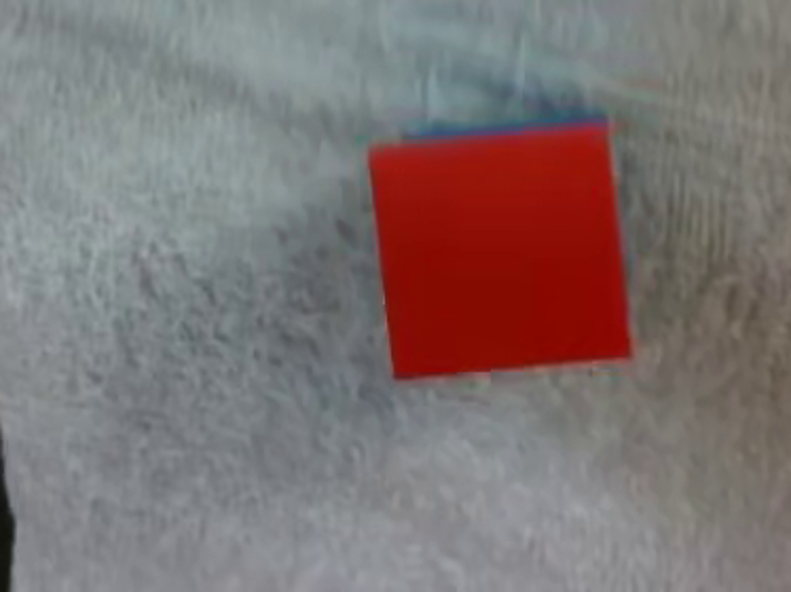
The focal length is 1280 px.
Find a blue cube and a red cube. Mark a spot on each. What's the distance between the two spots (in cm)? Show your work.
Blue cube: at (504, 136), depth ≈ 23.8 cm
Red cube: at (500, 250), depth ≈ 23.7 cm
Gap across the image ≈ 2.1 cm
Depth gap = 23.8 - 23.7 = 0.1 cm
Distance = √(gap across the image² + depth gap²) = √(2.1² + 0.1²) = 2.1 cm
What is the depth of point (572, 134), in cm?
23.8
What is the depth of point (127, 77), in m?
0.281
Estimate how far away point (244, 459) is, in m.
0.283
